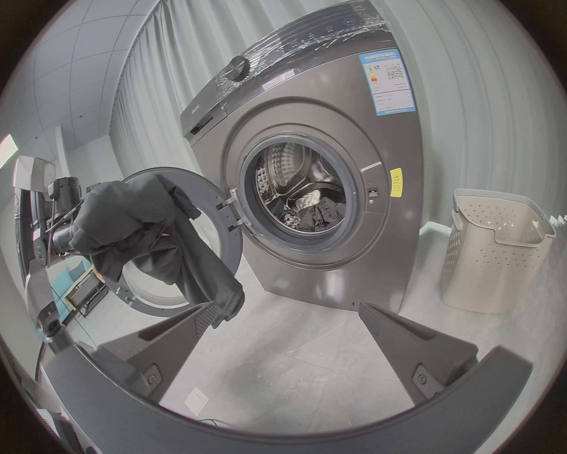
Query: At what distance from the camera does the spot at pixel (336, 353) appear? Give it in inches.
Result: Around 15.9 in
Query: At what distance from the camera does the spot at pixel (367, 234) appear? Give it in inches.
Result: Around 12.8 in
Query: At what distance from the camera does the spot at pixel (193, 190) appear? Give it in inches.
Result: Around 14.8 in
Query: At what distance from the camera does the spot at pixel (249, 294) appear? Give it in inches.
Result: Around 30.4 in
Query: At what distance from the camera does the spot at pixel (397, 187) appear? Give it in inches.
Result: Around 9.4 in
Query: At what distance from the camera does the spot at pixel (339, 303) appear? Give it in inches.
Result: Around 20.0 in
